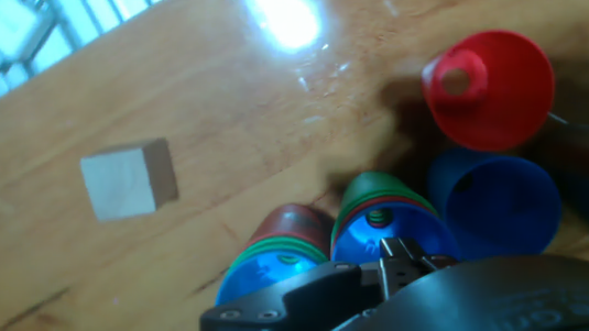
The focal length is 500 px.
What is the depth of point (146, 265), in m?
0.43
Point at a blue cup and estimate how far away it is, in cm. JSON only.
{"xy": [492, 192], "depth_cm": 39.4}
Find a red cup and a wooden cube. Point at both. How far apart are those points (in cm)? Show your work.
Red cup: at (488, 83), depth ~ 39.8 cm
Wooden cube: at (128, 170), depth ~ 36.7 cm
Difference in the image plane ~ 28.4 cm
Depth difference = 39.8 - 36.7 = 3.1 cm
Straight-line distance = sqrt(difference in the image plane**2 + depth difference**2) = sqrt(28.4**2 + 3.1**2) = 28.6 cm
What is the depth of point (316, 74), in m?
0.40
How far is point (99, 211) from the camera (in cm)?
37.2
